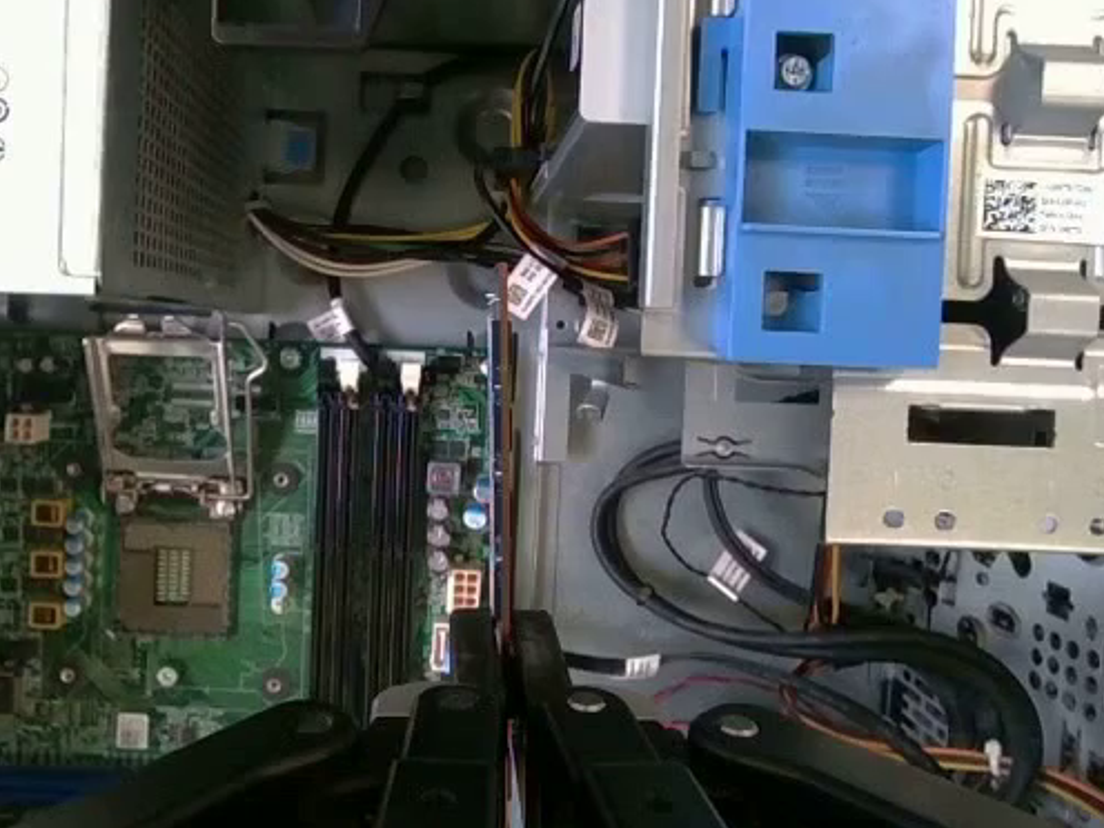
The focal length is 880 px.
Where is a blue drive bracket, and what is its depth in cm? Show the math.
Pixel: (829, 72)
Endpoints: (724, 134), (949, 145)
Span in the image = √((949 - 724)² + (145 - 134)²) = 225 px
Physical span ≈ 4.1 cm
Distance = focal length · physical span / span in the image = 880 · 4.1 / 225 = 16.0 cm
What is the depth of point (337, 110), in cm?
32.0
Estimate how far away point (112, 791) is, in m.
0.091
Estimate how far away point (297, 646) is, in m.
0.317
